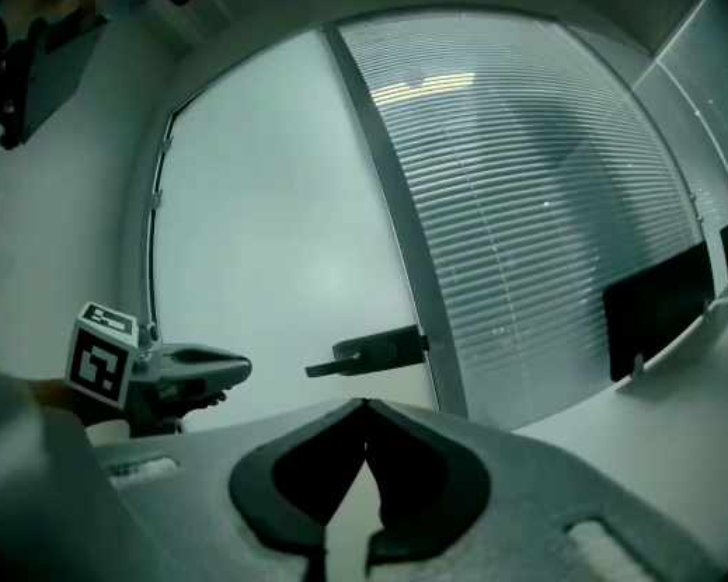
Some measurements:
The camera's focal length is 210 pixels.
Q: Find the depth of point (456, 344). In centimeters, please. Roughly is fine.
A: About 41 cm.
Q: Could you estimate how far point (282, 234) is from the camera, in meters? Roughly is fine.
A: It's roughly 0.50 m from the lens.
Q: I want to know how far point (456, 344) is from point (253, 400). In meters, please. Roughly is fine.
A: About 0.53 m.
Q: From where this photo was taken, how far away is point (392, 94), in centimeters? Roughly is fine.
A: Estimated at 47 cm.
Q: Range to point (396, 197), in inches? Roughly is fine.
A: 17 in or so.
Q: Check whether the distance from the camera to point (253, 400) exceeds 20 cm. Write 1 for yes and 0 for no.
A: 1
